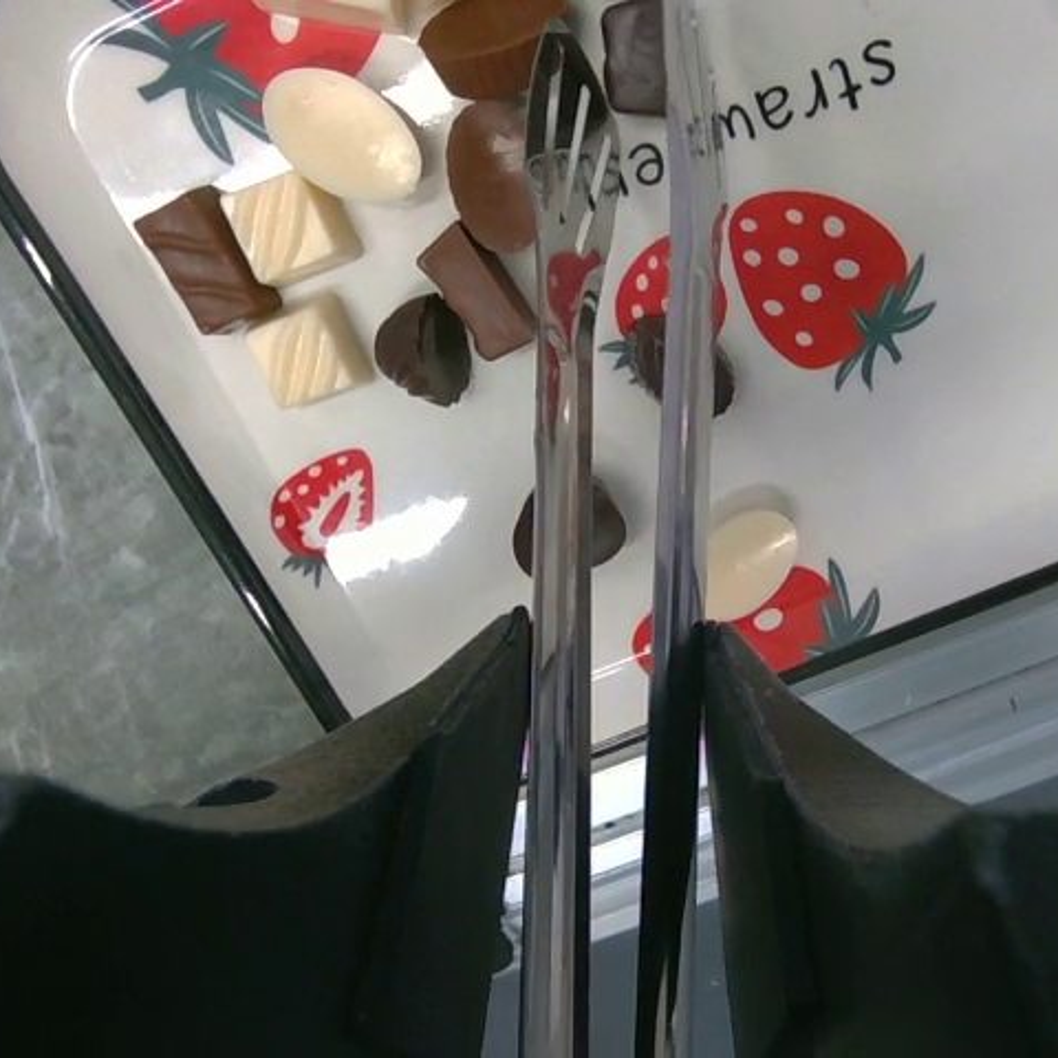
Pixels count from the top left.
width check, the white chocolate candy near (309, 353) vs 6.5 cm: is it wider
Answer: no
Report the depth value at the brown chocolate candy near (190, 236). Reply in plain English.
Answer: 22.1 cm.
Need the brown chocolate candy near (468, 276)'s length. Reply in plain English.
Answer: 3.4 cm, roughly.
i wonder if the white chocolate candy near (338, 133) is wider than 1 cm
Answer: yes
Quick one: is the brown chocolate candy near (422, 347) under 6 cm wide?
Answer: yes
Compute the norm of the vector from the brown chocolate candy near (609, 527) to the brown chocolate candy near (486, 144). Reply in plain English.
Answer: approx 10.8 cm
